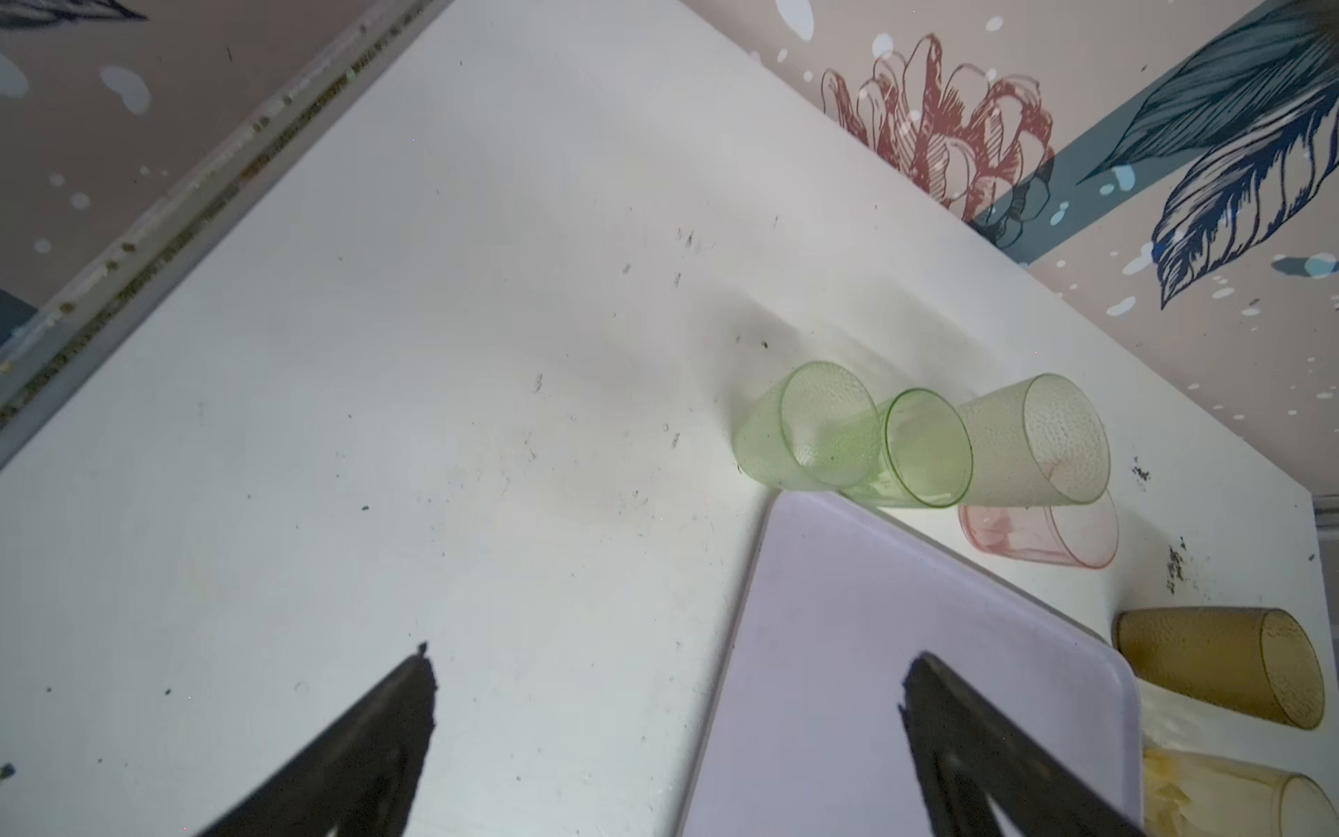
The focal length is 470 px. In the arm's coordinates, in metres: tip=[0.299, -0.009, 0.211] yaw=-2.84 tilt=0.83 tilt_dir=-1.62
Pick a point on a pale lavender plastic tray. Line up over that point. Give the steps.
Pale lavender plastic tray: pixel (858, 597)
Going straight down, the gripper lands at: (538, 606)
Offset right in the picture ≈ 0.226 m
Offset up in the picture ≈ -0.001 m
Picture right, in the arm's axes = (cos(yaw), sin(yaw)) = (cos(-2.84), sin(-2.84)) = (-0.955, -0.297)
Picture up, in the arm's axes = (-sin(yaw), cos(yaw)) = (0.297, -0.955)
Move = offset right × picture right + offset up × picture up = 0.226 × (-0.955, -0.297) + (-0.001) × (0.297, -0.955) = (-0.216, -0.066) m
Goal = tip + move = (0.299, -0.009) + (-0.216, -0.066) = (0.083, -0.075) m
Distance to move = √((-0.216)² + (-0.066)²) = 0.226 m
Lined up already (within 0.02 m)? 0.226 ≥ 0.02, so no
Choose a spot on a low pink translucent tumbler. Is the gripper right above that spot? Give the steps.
Low pink translucent tumbler: pixel (1029, 542)
Going straight down, the gripper lands at: (538, 606)
Offset right in the picture ≈ 0.338 m
Offset up in the picture ≈ 0.034 m
Picture right, in the arm's axes = (cos(yaw), sin(yaw)) = (cos(-2.84), sin(-2.84)) = (-0.955, -0.297)
Picture up, in the arm's axes = (-sin(yaw), cos(yaw)) = (0.297, -0.955)
Move = offset right × picture right + offset up × picture up = 0.338 × (-0.955, -0.297) + 0.034 × (0.297, -0.955) = (-0.313, -0.133) m
Goal = tip + move = (0.299, -0.009) + (-0.313, -0.133) = (-0.014, -0.142) m
Distance to move = √((-0.313)² + (-0.133)²) = 0.340 m
Lined up (within 0.02 m)? 0.340 ≥ 0.02, so no
